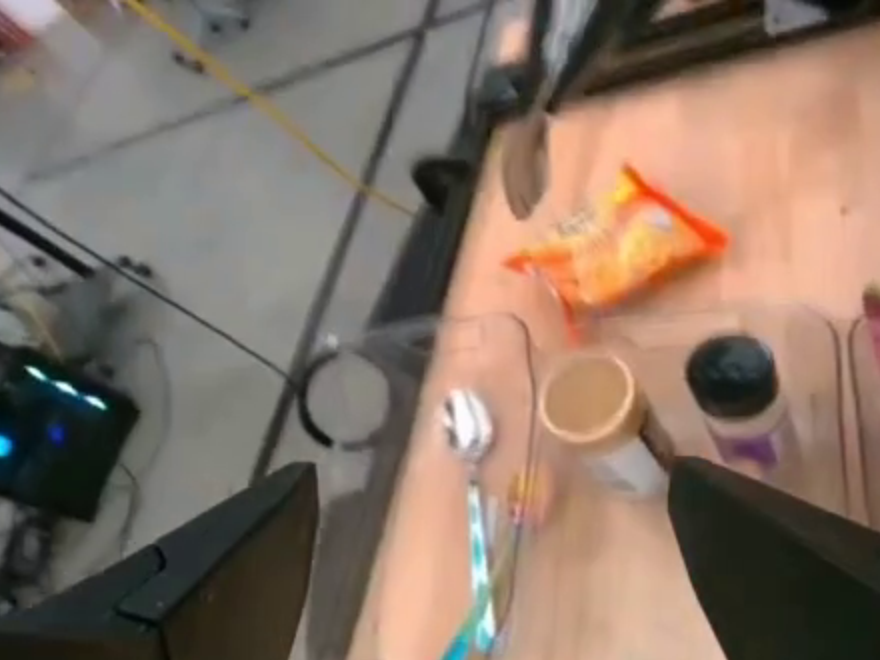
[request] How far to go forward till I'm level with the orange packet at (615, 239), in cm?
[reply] About 41.5 centimeters, forward only.
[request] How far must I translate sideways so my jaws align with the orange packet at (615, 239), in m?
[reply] For the orange packet at (615, 239): 0.134 meters right.
